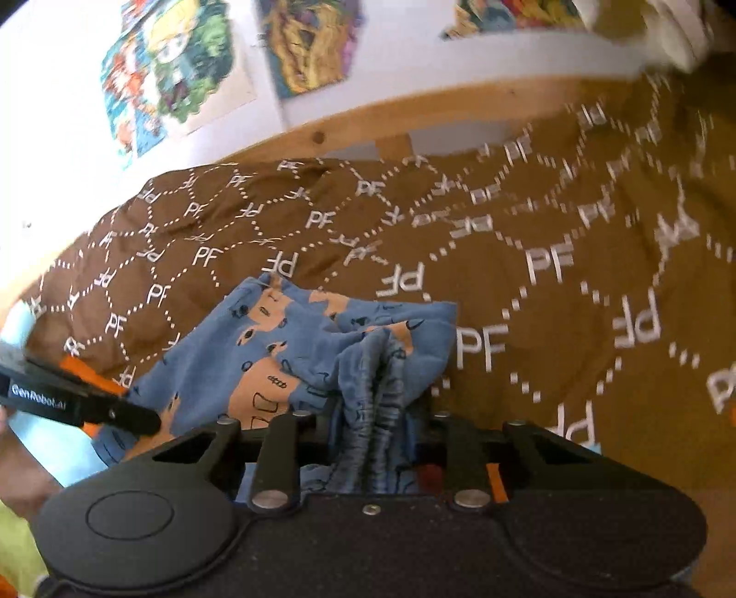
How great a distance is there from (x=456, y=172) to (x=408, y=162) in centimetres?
7.0

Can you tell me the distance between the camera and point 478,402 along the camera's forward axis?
174 millimetres

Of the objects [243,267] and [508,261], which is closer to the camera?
[508,261]

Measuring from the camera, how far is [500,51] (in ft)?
1.192

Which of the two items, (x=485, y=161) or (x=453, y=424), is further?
(x=485, y=161)

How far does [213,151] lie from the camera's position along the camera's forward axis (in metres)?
0.590

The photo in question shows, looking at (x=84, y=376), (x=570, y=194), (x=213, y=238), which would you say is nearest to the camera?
(x=570, y=194)

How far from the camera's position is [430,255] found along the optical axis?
0.245 m

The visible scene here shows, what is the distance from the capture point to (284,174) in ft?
1.430

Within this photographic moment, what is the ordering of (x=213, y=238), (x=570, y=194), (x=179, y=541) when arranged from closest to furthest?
(x=179, y=541) → (x=570, y=194) → (x=213, y=238)

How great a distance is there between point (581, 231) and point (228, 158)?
54.7 centimetres

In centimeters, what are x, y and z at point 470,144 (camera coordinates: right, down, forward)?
(13.2, -23.4, 40.8)

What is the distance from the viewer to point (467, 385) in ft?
0.597

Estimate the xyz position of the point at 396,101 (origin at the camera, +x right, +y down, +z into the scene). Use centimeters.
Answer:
(3.3, -29.5, 40.2)

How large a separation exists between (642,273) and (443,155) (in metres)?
0.318

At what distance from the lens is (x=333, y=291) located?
0.862 ft

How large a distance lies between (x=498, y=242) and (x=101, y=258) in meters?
0.473

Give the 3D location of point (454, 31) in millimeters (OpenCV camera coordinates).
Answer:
(122, -424, 365)

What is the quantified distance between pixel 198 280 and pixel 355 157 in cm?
28.4

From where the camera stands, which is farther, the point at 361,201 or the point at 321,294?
the point at 361,201

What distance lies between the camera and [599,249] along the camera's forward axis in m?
0.181

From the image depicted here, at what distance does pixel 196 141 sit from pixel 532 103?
63.3cm

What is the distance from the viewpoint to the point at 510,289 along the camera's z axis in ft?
0.648
